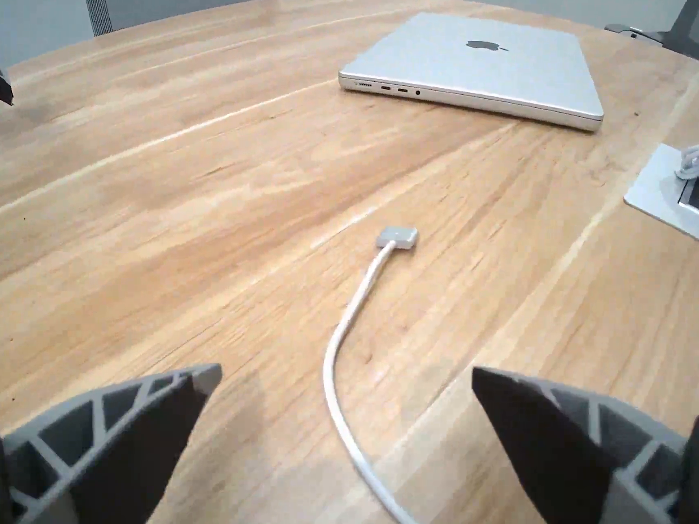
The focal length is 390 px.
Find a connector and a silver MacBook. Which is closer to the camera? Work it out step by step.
Connector: pixel (404, 236), depth ≈ 18.9 cm
Silver MacBook: pixel (491, 65), depth ≈ 35.7 cm
Compare the depths: 18.9 < 35.7
Answer: connector
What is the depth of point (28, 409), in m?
0.131
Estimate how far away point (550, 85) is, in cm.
32.0
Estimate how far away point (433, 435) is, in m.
0.127
